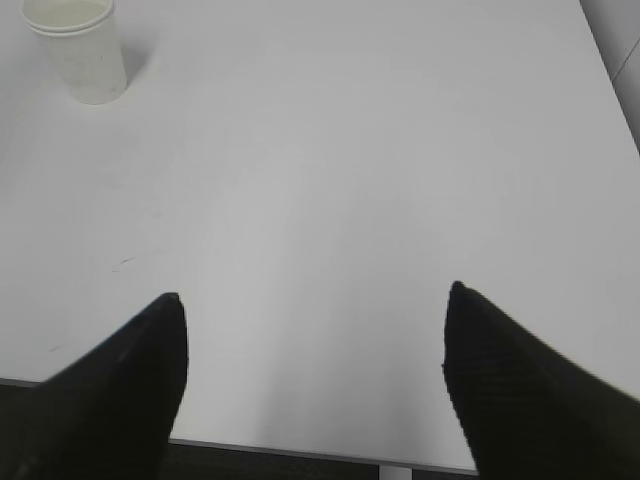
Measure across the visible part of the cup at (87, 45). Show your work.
Actual size ≈ 6.0 cm
Edges: (48, 55), (119, 38)
Size in the image = √((119 - 48)² + (55 - 38)²) = 73 px
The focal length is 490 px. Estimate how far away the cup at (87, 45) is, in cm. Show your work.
Distance from the camera = focal length · actual size / size in the image = 490 · 6.0 / 73 = 40.3 cm
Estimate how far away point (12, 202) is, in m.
0.395
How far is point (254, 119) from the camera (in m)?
0.464
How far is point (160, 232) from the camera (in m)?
0.387
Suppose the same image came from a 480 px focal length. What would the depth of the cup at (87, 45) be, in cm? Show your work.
Distance from the camera = focal length · actual size / size in the image = 480 · 6.0 / 73 = 39.5 cm
